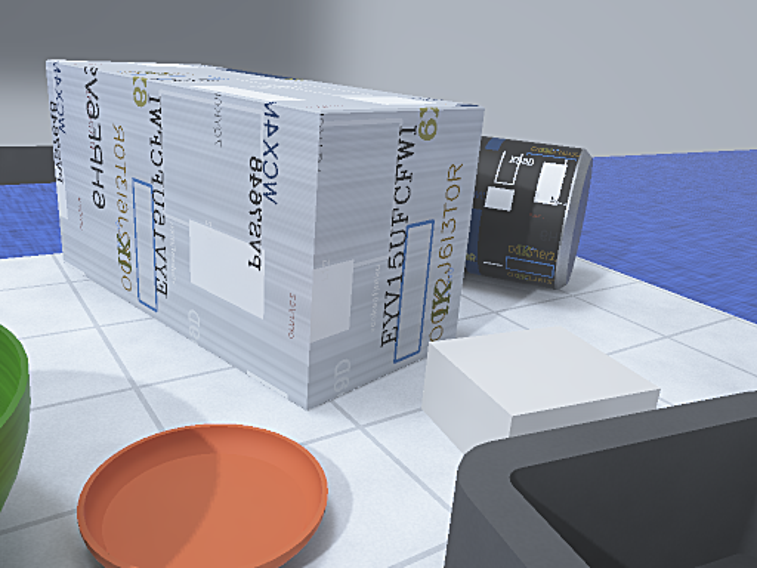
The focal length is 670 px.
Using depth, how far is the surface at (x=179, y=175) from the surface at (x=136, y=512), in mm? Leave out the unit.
125
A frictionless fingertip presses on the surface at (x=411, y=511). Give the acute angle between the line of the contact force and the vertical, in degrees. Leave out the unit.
0
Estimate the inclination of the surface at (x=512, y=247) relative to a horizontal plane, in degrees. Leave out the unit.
74
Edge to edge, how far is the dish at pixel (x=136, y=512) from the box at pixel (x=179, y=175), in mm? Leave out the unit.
27
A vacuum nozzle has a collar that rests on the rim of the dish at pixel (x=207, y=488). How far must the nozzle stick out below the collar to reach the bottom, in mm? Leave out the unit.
7
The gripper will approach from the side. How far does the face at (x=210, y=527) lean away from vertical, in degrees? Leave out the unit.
90
